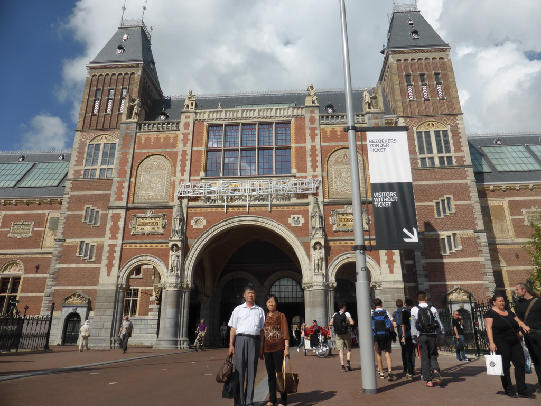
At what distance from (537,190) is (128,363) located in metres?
30.5

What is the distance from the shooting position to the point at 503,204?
29047mm

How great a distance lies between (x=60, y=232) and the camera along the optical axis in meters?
25.7

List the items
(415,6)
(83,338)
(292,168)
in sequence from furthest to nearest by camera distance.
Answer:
(415,6) > (292,168) > (83,338)

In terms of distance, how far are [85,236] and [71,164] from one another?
18.8ft

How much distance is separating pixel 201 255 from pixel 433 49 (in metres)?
23.5

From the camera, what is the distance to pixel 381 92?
25.2 m

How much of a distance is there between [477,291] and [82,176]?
27.1 metres

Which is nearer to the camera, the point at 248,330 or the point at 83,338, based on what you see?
the point at 248,330

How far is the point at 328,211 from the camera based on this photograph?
2230 centimetres

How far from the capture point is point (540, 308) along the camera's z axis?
672 centimetres

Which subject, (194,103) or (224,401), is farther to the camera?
(194,103)

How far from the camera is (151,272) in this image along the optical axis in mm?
26859

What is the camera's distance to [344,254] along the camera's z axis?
2144 centimetres

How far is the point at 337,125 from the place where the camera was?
24109mm

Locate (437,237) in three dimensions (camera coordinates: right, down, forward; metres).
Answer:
(10.81, 2.24, 24.97)

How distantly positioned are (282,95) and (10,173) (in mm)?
26303

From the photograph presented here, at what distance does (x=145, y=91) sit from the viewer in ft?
103

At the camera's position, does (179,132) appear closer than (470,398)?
No

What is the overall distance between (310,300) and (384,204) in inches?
524

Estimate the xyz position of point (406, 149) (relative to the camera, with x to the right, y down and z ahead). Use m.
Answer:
(3.03, -1.19, 8.64)

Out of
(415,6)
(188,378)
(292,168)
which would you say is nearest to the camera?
(188,378)

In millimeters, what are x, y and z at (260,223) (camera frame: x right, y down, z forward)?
(-563, 1172, 22266)
